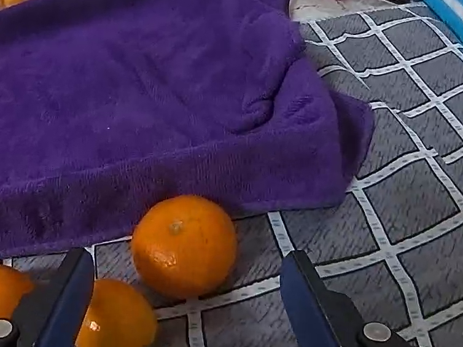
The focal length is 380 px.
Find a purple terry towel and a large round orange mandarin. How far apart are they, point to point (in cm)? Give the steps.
Purple terry towel: pixel (33, 128), depth ≈ 21.6 cm
Large round orange mandarin: pixel (183, 244), depth ≈ 13.0 cm
Difference in the image plane ≈ 10.4 cm
Depth difference = 21.6 − 13.0 = 8.6 cm
Straight-line distance = √(difference in the image plane² + depth difference²) = √(10.4² + 8.6²) = 13.5 cm
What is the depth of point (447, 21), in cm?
22.4
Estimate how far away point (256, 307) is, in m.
0.14
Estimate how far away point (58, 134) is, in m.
0.21
